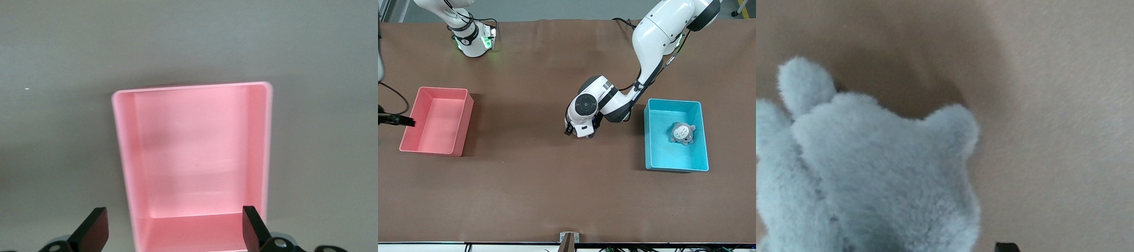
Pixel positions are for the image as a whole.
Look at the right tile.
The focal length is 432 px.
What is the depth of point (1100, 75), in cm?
17.9
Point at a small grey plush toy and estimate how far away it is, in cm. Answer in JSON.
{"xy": [862, 212], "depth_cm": 13.9}
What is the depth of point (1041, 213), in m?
0.206
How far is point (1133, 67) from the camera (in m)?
0.176
